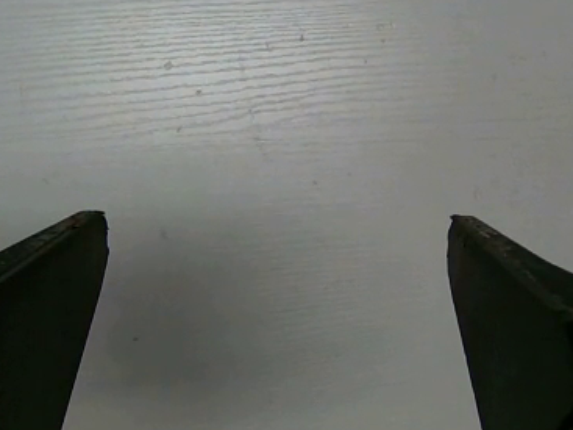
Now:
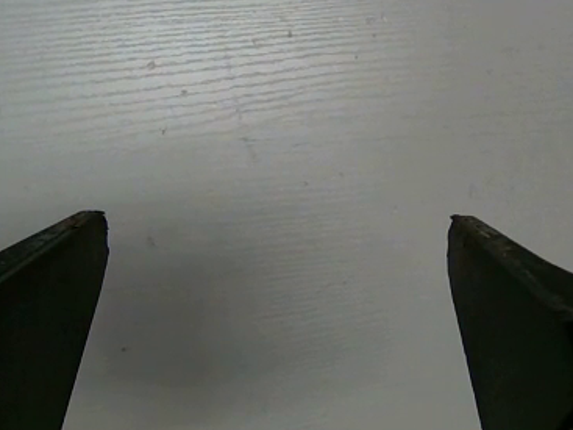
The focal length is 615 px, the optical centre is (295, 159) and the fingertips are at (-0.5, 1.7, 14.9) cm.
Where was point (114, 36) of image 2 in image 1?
[133, 37]
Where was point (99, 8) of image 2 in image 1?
[119, 10]
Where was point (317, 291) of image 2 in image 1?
[323, 290]
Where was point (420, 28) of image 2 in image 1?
[428, 35]
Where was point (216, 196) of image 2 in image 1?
[227, 194]
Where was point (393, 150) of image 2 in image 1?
[399, 152]
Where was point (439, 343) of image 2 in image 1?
[442, 343]
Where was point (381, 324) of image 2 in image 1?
[385, 324]
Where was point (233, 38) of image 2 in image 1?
[247, 41]
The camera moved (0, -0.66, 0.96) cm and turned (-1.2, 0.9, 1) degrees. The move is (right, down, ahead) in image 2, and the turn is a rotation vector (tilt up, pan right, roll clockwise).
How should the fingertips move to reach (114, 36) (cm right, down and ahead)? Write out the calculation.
Same point in image 1: (133, 37)
Lens distortion: small
Corrected for the turn = (133, 37) rotated by (1.2, -0.9, -1) degrees = (120, 26)
Shift in y = 26 - 36 = -10 px
Pixels from centre = 26 - 159 = -133 px
Depth = (focal length * move down - pixels from centre * move ahead) / shift = (615 * (-0.66) - (-133) * 0.96) / (-10) = (-405.9 - (-127.68)) / (-10) = -278.22 / (-10) = 27.8 cm
Right of the camera = (x - centre x) * depth / focal length = (114 - 295) * 27.8 / 615 = -8.2 cm
Down from the camera = (y - centre y) * depth / focal length = (36 - 159) * 27.8 / 615 = -5.6 cm
Offset = (right, down, depth) - fingertips = (-8.2, -5.6, 27.8) - (-0.5, 1.7, 14.9) = (-7.7, -7.3, 12.9) cm
Would closing now pinch that exact spot? no
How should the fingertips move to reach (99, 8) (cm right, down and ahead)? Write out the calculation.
Same point in image 1: (119, 10)
Lens distortion: small
Corrected for the turn = (119, 10) rotated by (1.2, -0.9, -1) degrees = (105, -1)
Shift in y = -1 - 8 = -9 px, too small to triangulate
Estimated depth: about 27.8 cm
Right of the camera = (x - centre x) * depth / focal length = (99 - 295) * 27.8 / 615 = -8.9 cm
Down from the camera = (y - centre y) * depth / focal length = (8 - 159) * 27.8 / 615 = -6.8 cm
Offset = (right, down, depth) - fingertips = (-8.9, -6.8, 27.8) - (-0.5, 1.7, 14.9) = (-8.4, -8.5, 12.9) cm
Would closing now pinch that exact spot? no
